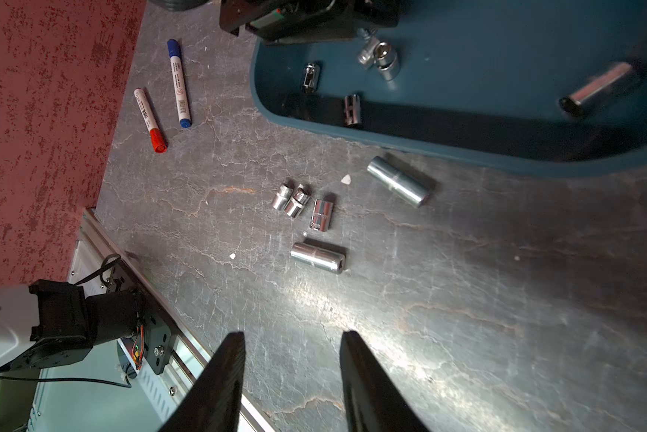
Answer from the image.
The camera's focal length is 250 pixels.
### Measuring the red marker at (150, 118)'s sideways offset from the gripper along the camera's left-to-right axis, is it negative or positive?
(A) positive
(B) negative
(B) negative

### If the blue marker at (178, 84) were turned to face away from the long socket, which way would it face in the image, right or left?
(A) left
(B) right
(A) left

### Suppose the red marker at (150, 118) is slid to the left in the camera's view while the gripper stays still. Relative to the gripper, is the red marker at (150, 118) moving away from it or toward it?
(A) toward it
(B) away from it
(B) away from it

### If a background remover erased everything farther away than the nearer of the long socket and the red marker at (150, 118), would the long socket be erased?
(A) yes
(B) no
(B) no

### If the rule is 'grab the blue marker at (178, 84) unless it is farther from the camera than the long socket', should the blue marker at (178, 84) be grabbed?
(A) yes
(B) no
(B) no

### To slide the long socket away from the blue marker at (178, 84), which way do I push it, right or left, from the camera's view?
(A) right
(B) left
(A) right

